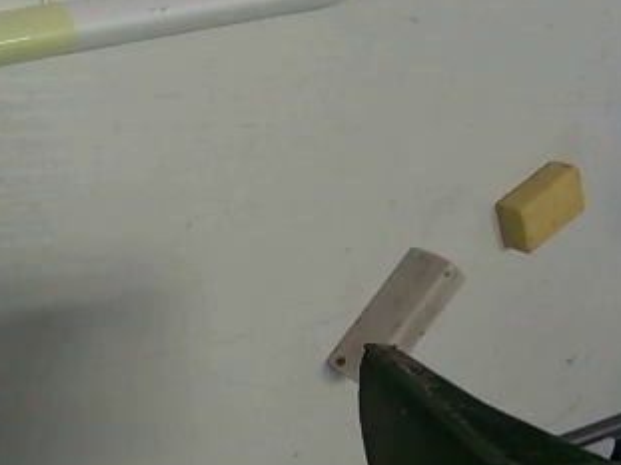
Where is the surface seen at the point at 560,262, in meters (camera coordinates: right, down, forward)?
(0.106, 0.014, 0.361)

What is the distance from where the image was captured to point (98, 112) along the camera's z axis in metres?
0.210

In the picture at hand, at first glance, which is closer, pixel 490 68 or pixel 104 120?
pixel 104 120

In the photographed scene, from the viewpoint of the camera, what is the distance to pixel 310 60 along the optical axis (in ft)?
0.813

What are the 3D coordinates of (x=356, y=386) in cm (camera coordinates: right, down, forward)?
(1.7, 5.9, 30.7)

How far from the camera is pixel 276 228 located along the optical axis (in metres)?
0.260

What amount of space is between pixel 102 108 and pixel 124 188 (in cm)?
2.4

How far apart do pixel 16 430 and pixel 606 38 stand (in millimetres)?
264

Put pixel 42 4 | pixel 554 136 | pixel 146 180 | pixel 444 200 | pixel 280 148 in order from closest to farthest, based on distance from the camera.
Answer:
pixel 42 4
pixel 146 180
pixel 280 148
pixel 444 200
pixel 554 136

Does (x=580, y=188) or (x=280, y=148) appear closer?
(x=280, y=148)

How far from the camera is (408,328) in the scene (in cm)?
28.7

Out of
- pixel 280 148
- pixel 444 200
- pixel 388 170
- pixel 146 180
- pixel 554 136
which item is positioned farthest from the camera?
pixel 554 136

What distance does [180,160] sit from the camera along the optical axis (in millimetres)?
230

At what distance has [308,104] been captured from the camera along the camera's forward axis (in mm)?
252

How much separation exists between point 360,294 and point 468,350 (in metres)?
0.074

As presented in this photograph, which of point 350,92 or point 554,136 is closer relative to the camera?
point 350,92

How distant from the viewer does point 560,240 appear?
1.166 ft

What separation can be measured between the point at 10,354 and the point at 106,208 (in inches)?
1.99

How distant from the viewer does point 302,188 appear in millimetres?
261

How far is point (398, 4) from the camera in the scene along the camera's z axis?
0.262 meters

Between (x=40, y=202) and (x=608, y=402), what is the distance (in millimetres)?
328

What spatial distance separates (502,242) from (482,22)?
91 millimetres

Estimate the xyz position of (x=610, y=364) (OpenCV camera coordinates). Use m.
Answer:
(0.146, 0.066, 0.415)
